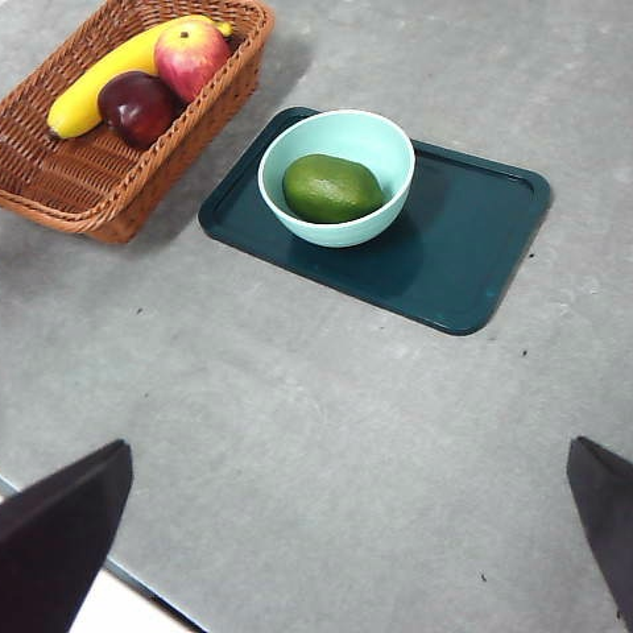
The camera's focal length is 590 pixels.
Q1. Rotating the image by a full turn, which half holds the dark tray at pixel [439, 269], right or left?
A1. right

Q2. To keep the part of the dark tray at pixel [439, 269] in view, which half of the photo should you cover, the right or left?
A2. left

